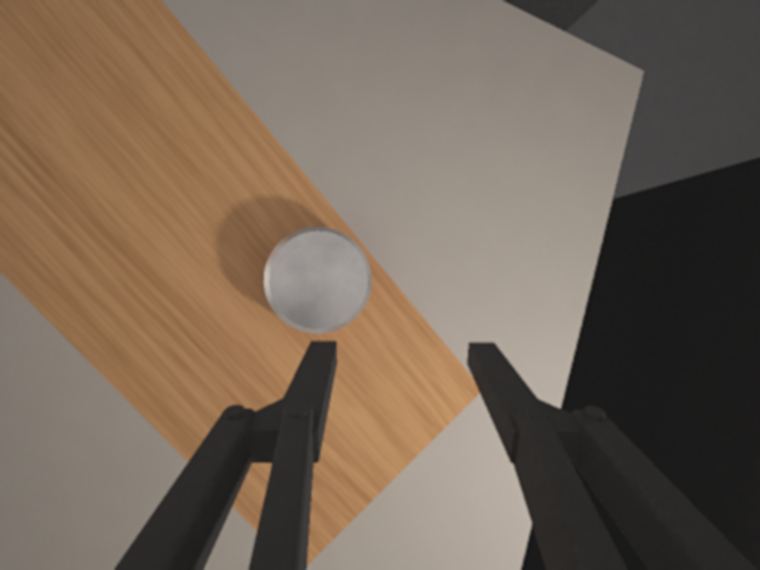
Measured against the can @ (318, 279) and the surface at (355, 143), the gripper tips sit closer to the can @ (318, 279).
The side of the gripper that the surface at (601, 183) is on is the right.
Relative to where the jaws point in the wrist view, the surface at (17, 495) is 17.4 centimetres down.
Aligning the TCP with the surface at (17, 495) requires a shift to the left.
